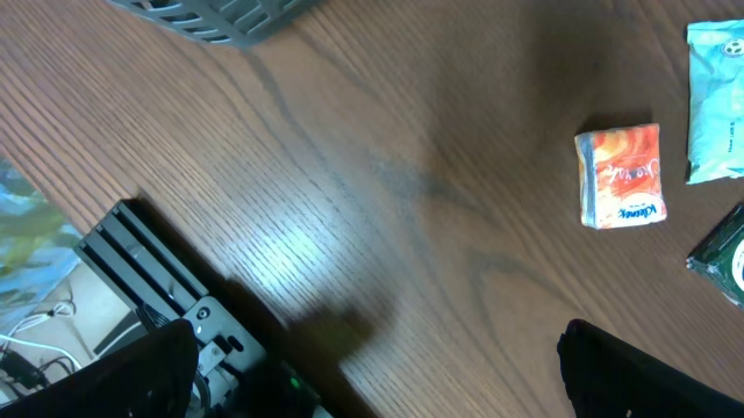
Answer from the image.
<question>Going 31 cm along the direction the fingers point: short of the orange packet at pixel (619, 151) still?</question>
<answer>no</answer>
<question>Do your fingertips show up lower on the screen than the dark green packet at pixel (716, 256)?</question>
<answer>yes</answer>
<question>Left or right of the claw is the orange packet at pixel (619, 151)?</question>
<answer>right</answer>
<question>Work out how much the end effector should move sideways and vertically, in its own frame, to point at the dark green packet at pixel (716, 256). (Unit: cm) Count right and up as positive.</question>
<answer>[26.3, -8.6]</answer>
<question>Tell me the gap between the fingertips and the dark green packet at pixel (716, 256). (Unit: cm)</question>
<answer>32.6</answer>
